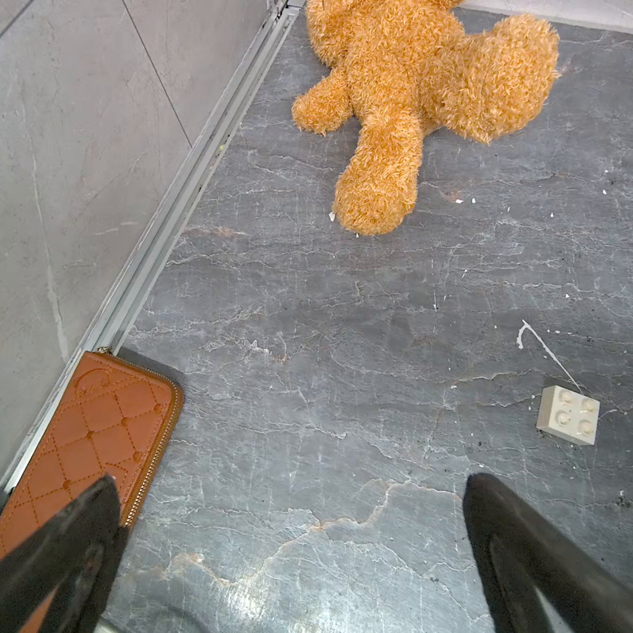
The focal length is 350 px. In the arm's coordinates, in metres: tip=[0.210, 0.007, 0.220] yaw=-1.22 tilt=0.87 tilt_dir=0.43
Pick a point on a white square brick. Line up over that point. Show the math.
White square brick: at (568, 413)
Spot straight below the gripper: (321, 475)
Offset right in the picture ≈ 0.188 m
Offset up in the picture ≈ 0.041 m
Picture right, in the arm's axes = (cos(yaw), sin(yaw)) = (cos(-1.22), sin(-1.22)) = (0.344, -0.939)
Picture up, in the arm's axes = (-sin(yaw), cos(yaw)) = (0.939, 0.344)
Move = offset right × picture right + offset up × picture up = 0.188 × (0.344, -0.939) + 0.041 × (0.939, 0.344) = (0.103, -0.162) m
New position = tip + move = (0.210, 0.007) + (0.103, -0.162) = (0.313, -0.155) m
Length of the move = √(0.103² + (-0.162)²) = 0.192 m
Already lined up (within 0.02 m)? 0.192 ≥ 0.02, so no
